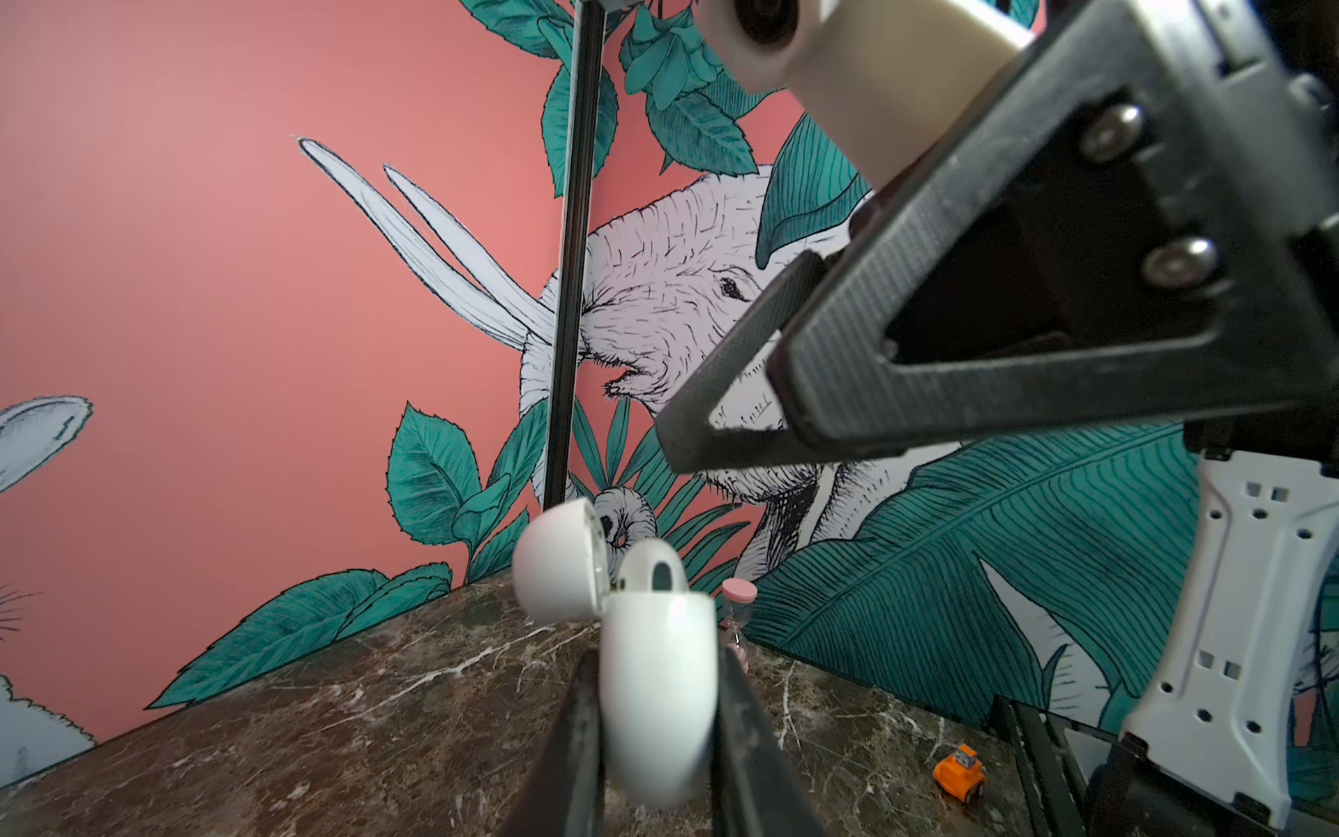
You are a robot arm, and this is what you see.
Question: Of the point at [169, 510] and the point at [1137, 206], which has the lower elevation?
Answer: the point at [169, 510]

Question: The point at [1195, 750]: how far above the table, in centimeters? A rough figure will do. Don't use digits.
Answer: seventeen centimetres

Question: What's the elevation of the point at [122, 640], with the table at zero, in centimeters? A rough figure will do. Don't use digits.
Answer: six centimetres

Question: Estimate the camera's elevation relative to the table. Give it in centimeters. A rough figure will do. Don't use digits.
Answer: thirty-six centimetres

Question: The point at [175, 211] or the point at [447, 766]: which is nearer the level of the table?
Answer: the point at [447, 766]

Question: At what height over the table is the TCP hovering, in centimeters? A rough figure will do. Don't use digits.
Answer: thirty centimetres

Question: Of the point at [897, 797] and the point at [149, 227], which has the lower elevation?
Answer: the point at [897, 797]

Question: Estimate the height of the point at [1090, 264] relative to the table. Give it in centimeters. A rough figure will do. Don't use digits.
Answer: thirty-eight centimetres

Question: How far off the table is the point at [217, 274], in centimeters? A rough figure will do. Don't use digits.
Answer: thirty-nine centimetres

